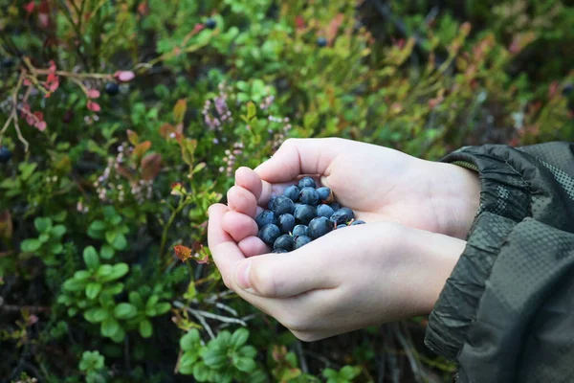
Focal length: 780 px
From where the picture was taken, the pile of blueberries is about 406 millimeters away.
